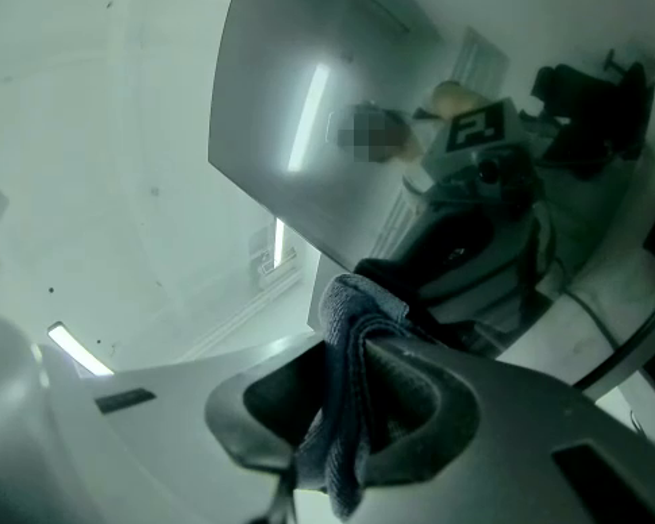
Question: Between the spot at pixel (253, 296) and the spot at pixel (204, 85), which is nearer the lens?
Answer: spot at pixel (204, 85)

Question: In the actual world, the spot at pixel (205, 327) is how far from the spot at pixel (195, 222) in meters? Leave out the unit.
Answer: 2.17

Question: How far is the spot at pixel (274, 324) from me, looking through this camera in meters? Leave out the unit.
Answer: 3.87

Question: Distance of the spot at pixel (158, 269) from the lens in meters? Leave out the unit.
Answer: 2.42

